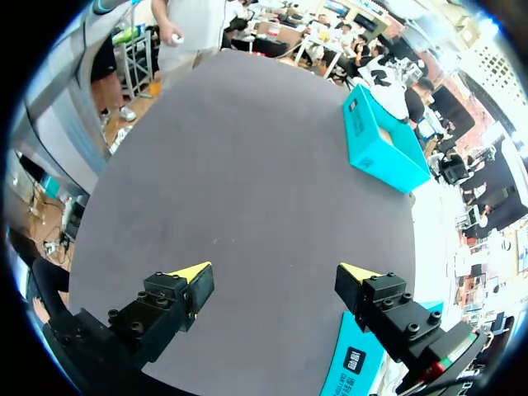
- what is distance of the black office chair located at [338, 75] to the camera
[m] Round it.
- 2.41 metres.
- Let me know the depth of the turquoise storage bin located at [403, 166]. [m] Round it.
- I'd say 0.43 metres.
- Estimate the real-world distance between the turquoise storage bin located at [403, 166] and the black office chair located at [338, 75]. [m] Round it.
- ~3.08 metres
